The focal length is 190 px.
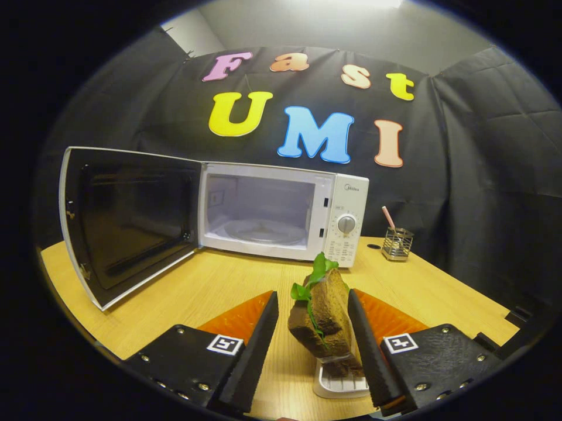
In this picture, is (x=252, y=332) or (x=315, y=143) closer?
(x=252, y=332)

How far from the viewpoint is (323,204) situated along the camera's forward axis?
1.330 ft

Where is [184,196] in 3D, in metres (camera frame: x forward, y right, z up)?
(0.405, -0.225, 0.039)

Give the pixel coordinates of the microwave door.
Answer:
(131, 225)

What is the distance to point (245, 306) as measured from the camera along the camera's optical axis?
0.388 ft

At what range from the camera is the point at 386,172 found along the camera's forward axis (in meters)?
0.777

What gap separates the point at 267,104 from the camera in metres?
0.808

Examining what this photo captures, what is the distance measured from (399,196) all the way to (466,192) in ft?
1.123

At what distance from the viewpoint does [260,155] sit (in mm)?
829

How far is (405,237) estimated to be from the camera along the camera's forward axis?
1.628 ft

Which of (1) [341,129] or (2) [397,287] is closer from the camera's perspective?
(2) [397,287]

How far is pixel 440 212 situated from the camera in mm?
671

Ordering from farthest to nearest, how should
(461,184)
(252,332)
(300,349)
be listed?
1. (461,184)
2. (300,349)
3. (252,332)

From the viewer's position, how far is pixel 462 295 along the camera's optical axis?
25.1 cm

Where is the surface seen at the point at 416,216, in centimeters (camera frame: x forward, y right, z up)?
(73.4, 62.6, -2.4)

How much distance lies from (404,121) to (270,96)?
0.704 meters

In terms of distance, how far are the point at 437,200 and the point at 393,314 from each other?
90.9 centimetres

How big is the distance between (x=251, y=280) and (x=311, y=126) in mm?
776
